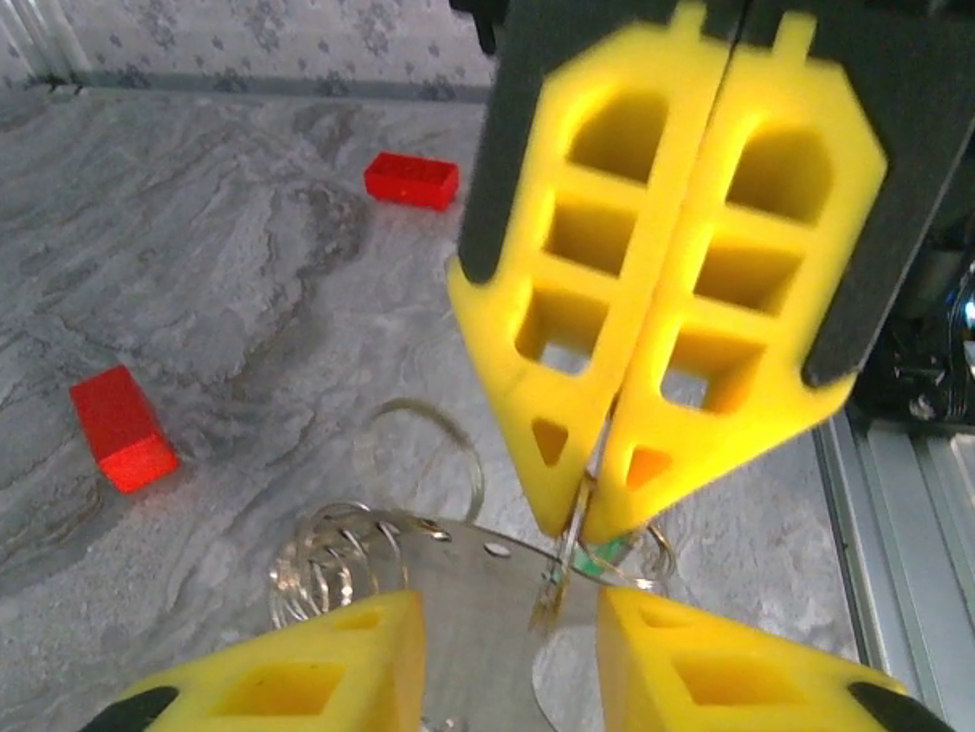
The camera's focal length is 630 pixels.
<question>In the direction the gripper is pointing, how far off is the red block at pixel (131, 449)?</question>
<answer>Measured along the approach axis, the fingertips are short of the red block at pixel (131, 449) by 191 mm.</answer>
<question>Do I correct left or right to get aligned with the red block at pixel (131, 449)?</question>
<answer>Relative to the gripper, the red block at pixel (131, 449) is on the left.</answer>
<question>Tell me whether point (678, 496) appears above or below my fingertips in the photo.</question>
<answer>In the photo, point (678, 496) is above the fingertips.</answer>
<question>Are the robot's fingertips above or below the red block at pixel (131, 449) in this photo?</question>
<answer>The robot's fingertips appear below the red block at pixel (131, 449) in the photo.</answer>
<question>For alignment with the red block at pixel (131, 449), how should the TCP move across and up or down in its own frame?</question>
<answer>Aligning the claw with the red block at pixel (131, 449) in the gripper frame takes 182 mm left and 87 mm down.</answer>
